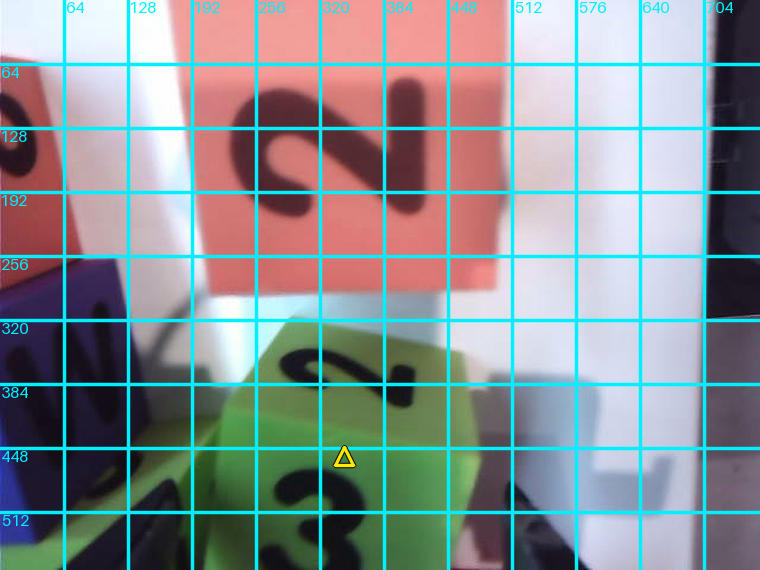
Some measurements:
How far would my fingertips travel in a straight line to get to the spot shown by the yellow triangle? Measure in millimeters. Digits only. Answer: 9
